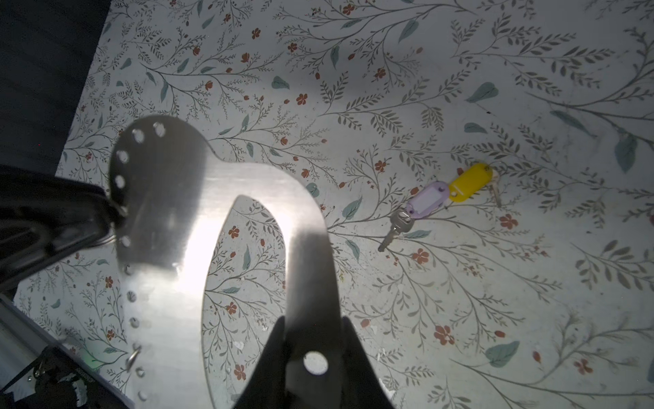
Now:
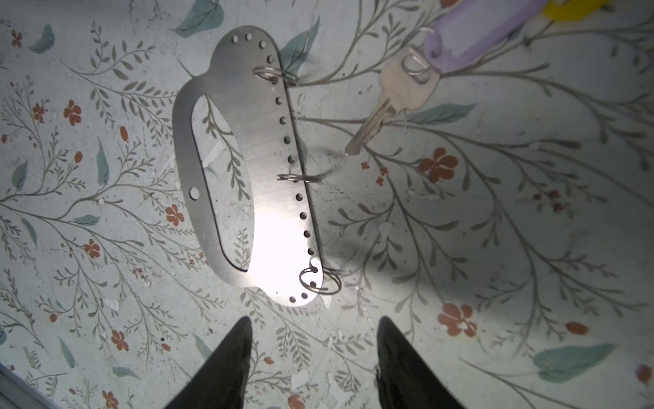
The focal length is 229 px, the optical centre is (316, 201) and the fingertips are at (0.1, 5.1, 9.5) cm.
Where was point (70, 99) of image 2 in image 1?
[234, 225]
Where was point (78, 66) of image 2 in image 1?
[242, 210]
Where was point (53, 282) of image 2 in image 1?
[198, 333]
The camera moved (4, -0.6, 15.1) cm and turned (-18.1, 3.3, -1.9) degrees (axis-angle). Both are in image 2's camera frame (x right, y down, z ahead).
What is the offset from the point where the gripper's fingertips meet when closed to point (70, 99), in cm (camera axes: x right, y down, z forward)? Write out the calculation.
Match in image 1: (234, 225)
Lens distortion: small
With the camera's turn undone = (234, 225) rotated by (18.1, -3.3, 1.9) degrees = (217, 148)
Parallax in x = 217 - 70 = 147 px
Pixels from centre = 217 - 316 = -99 px
Depth = (focal length · move right - pixels from centre · move ahead) / parallax = (229 · 4 - (-99) · 15.1) / 147 = (916 - (-1494.9)) / 147 = 2410.9 / 147 = 16.4 cm
Right of the camera ≈ -17.7 cm
Down from the camera ≈ -6.8 cm
Offset = (right, down, depth) - fingertips = (-17.7, -6.8, 16.4) - (0.1, 5.1, 9.5) = (-17.8, -11.9, 6.9) cm
Would closing now pinch that exact spot? no
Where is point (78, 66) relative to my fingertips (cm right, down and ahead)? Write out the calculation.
Match in image 1: (242, 210)
Lens distortion: small
With the camera's turn undone = (242, 210) rotated by (18.1, -3.3, 1.9) degrees = (225, 132)
Parallax in x = 225 - 78 = 147 px
Pixels from centre = 225 - 316 = -91 px
Depth = (focal length · move right - pixels from centre · move ahead) / parallax = (229 · 4 - (-91) · 15.1) / 147 = (916 - (-1374.1)) / 147 = 2290.1 / 147 = 15.6 cm
Right of the camera ≈ -16.3 cm
Down from the camera ≈ -8.6 cm
Offset = (right, down, depth) - fingertips = (-16.3, -8.6, 15.6) - (0.1, 5.1, 9.5) = (-16.4, -13.7, 6.1) cm
Would closing now pinch that exact spot? no
